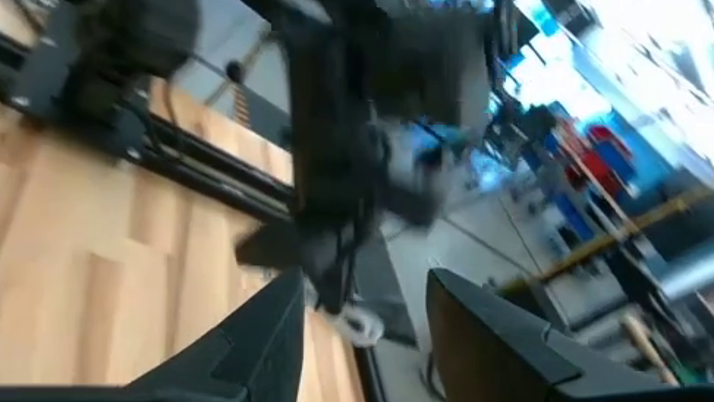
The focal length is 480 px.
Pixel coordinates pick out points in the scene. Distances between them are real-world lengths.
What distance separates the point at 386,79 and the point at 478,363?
8.60 inches

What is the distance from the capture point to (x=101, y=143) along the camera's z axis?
1.459 feet

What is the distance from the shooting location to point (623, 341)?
251.1cm

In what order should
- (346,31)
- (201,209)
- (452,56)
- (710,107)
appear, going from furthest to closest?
(710,107) → (201,209) → (346,31) → (452,56)

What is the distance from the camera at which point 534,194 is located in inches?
187.14

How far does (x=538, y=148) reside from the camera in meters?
4.687

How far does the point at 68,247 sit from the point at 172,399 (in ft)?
1.340

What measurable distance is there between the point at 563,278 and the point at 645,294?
1.655ft

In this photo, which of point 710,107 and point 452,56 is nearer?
point 452,56

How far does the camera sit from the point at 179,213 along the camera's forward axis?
0.495 m

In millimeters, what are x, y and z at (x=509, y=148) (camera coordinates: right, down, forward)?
(1495, -514, 4807)

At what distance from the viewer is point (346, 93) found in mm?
299

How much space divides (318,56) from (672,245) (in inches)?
159.86

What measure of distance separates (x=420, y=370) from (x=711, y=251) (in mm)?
2521

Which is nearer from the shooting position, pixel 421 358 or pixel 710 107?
pixel 421 358

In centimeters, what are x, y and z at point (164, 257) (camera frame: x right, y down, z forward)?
(-18.5, 5.4, 44.6)

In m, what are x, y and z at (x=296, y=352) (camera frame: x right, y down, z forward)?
(-0.011, 0.029, 0.089)

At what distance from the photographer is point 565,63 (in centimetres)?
487.6

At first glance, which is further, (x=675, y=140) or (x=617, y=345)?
(x=675, y=140)

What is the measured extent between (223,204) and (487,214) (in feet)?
14.705

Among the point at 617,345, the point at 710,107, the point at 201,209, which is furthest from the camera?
the point at 710,107

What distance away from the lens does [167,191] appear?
0.503 meters

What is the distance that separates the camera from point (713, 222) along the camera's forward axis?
352.1cm
